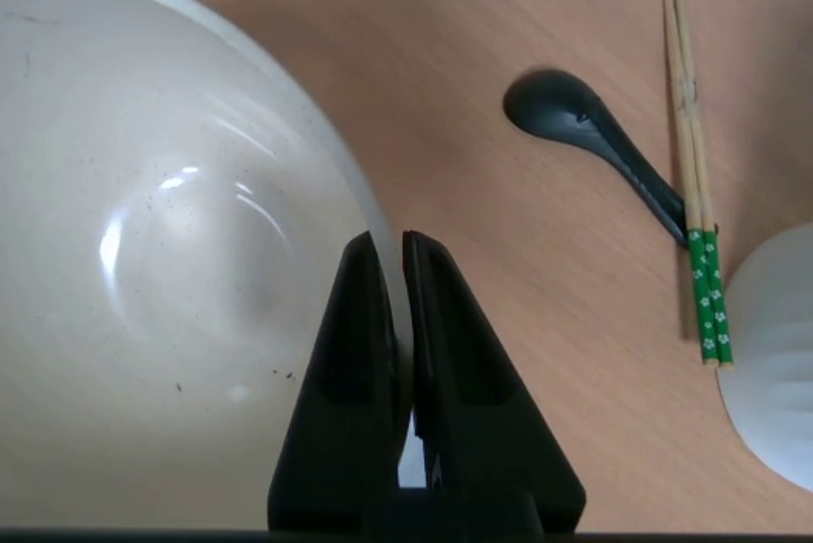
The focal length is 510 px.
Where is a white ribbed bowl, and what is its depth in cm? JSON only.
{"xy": [802, 371], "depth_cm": 22.4}
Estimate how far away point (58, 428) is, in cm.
15.5
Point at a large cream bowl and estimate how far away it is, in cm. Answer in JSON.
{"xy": [95, 249], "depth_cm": 16.4}
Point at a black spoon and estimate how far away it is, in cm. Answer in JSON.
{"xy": [593, 123], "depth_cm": 26.8}
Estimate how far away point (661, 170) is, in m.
0.293
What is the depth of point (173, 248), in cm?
16.6
